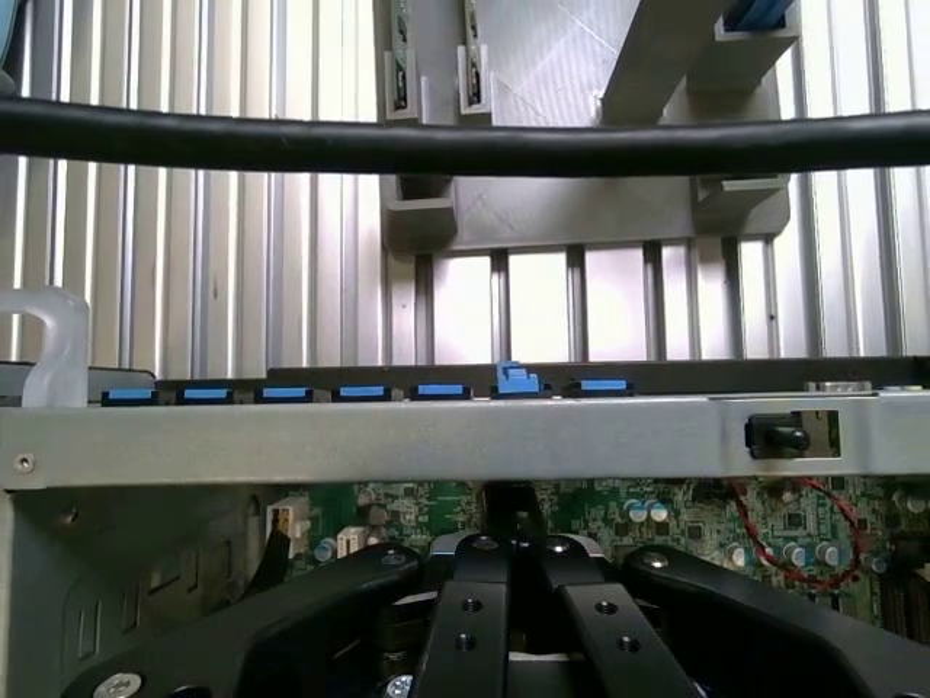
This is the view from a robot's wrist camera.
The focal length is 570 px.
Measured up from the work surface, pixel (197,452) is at 171 mm.
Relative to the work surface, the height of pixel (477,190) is 0 mm.
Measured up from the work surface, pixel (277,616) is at 202 mm.
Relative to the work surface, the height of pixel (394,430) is 172 mm.
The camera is 292 mm above the work surface.
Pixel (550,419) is 172 mm above the work surface.
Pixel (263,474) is 171 mm above the work surface.
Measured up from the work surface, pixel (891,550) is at 22 mm.
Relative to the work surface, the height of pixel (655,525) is 19 mm.
